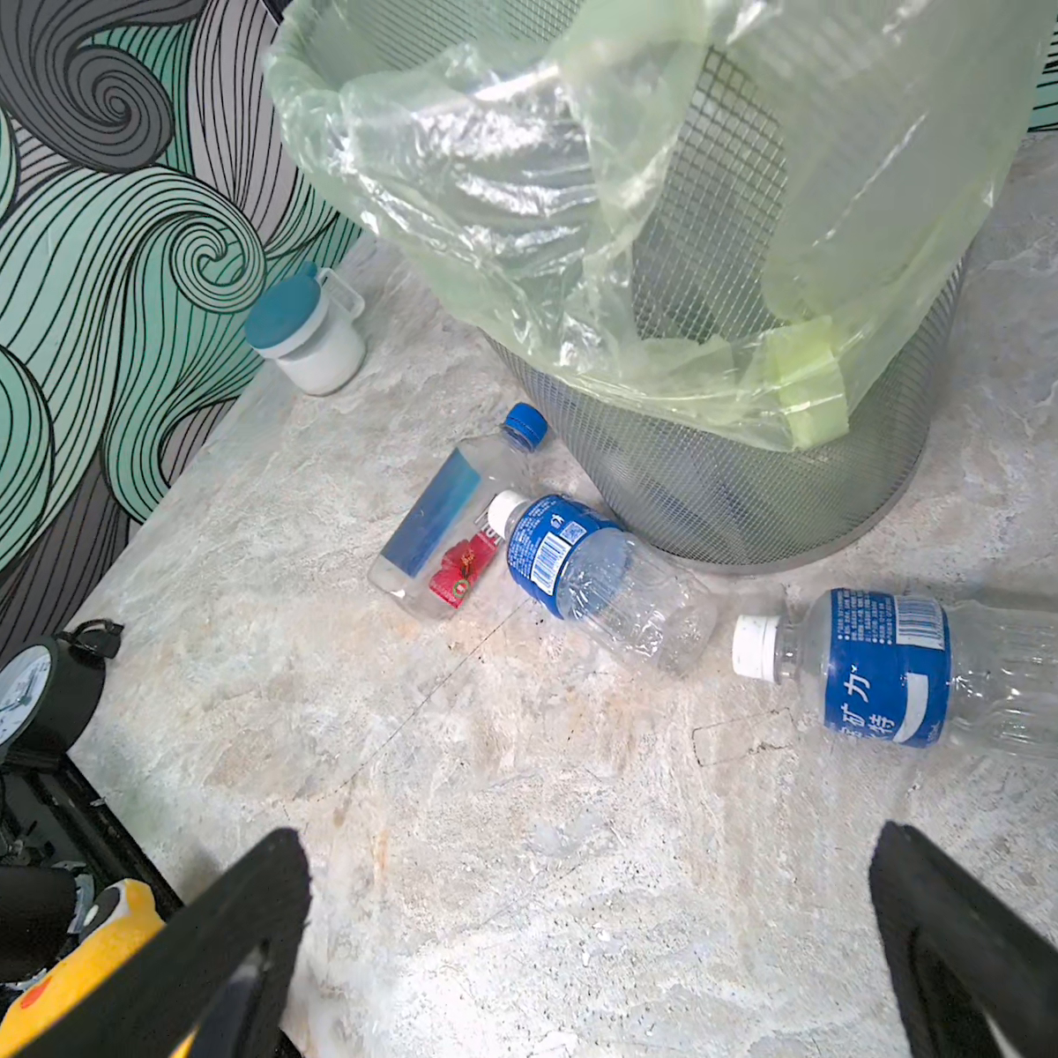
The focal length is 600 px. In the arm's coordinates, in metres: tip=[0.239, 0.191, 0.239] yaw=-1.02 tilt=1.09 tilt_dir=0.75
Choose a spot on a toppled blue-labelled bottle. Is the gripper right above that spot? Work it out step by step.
Toppled blue-labelled bottle: pixel (907, 679)
Spot straight below the gripper: (759, 910)
Offset right in the image ≈ 0.080 m
Offset up in the image ≈ 0.074 m
Image right, in the arm's axes = (cos(yaw), sin(yaw)) = (cos(-1.02), sin(-1.02)) = (0.523, -0.852)
Image up, in the arm's axes = (-sin(yaw), cos(yaw)) = (0.852, 0.523)
Move = offset right × image right + offset up × image up = 0.080 × (0.523, -0.852) + 0.074 × (0.852, 0.523) = (0.105, -0.029) m
Goal = tip + move = (0.239, 0.191) + (0.105, -0.029) = (0.344, 0.162) m
Distance to move = √(0.105² + (-0.029)²) = 0.109 m
Lined up (within 0.02 m)? 0.109 ≥ 0.02, so no
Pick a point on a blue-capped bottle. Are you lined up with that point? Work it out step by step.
Blue-capped bottle: pixel (450, 515)
Spot straight below the gripper: (759, 910)
Offset right in the image ≈ -0.160 m
Offset up in the image ≈ 0.213 m
Image right, in the arm's axes = (cos(yaw), sin(yaw)) = (cos(-1.02), sin(-1.02)) = (0.523, -0.852)
Image up, in the arm's axes = (-sin(yaw), cos(yaw)) = (0.852, 0.523)
Move = offset right × image right + offset up × image up = -0.160 × (0.523, -0.852) + 0.213 × (0.852, 0.523) = (0.098, 0.248) m
Goal = tip + move = (0.239, 0.191) + (0.098, 0.248) = (0.337, 0.439) m
Distance to move = √(0.098² + 0.248²) = 0.267 m
Lined up (within 0.02 m)? 0.267 ≥ 0.02, so no
